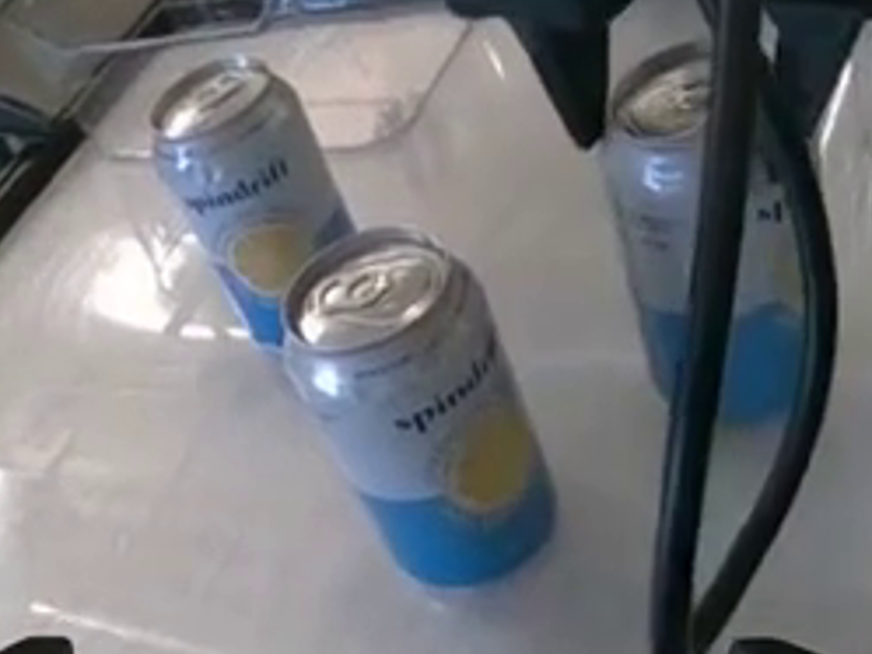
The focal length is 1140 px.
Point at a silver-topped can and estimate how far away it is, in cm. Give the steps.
Position in the image: (246, 173)
Edge pixels: (195, 230), (323, 157)
Size in the image = √((323 - 195)² + (230 - 157)²) = 147 px
True size ≈ 6.2 cm
Distance from the camera = focal length × true size / size in the image = 1140 × 6.2 / 147 = 48.1 cm
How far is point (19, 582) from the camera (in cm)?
51.0
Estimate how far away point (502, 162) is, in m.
0.570
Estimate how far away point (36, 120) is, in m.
0.756
